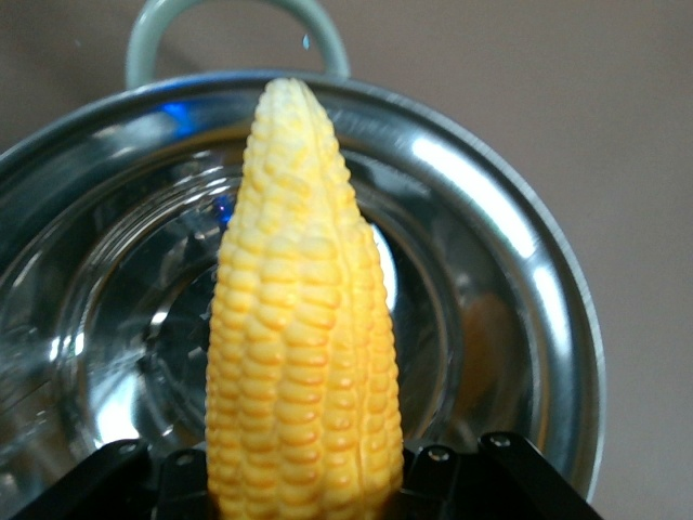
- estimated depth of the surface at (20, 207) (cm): 12.9
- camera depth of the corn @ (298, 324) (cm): 8.9
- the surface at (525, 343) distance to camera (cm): 16.7
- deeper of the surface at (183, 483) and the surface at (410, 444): surface at (410, 444)
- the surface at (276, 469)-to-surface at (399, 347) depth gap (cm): 13.1
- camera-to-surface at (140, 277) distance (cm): 20.2
